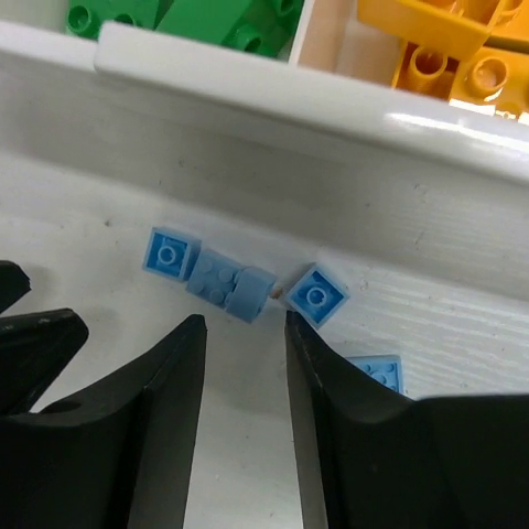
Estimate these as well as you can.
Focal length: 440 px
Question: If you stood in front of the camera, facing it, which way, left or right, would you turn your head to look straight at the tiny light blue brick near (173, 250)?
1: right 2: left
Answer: 1

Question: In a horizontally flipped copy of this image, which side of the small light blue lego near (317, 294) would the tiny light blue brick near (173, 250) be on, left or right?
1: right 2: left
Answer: 1

